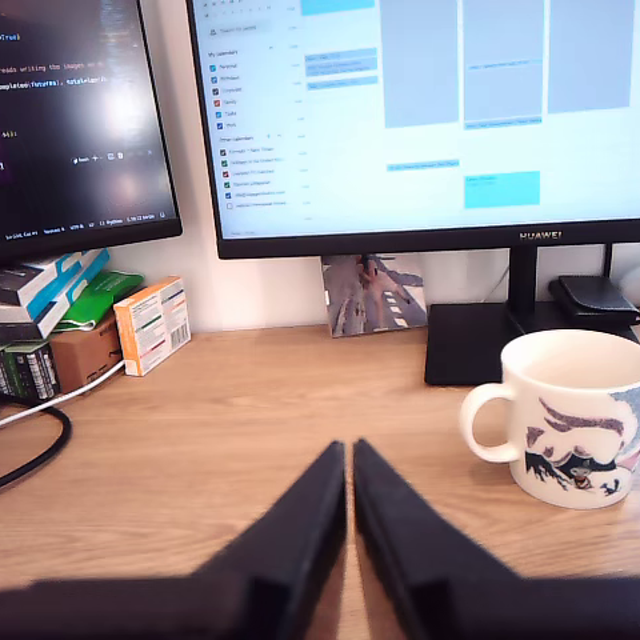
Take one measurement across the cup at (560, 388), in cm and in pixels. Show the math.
True span ≈ 10.5 cm
Edges: (533, 496), (575, 330)
Span in pixels = √((575 - 533)² + (496 - 330)²) = 171 px
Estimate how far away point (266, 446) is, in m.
0.427
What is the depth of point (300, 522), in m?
0.094
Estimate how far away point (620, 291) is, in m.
0.590
